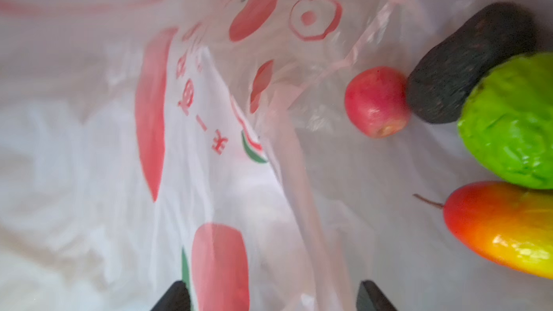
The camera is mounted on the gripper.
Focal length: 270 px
I'm trying to figure out which is farther from the gripper's fingertips, the dark avocado at (496,35) or the mango at (526,228). Which is it?

the dark avocado

To the gripper's fingertips, which is closer: the green fruit at (536,112) or the orange-red fruit at (378,112)?

the green fruit

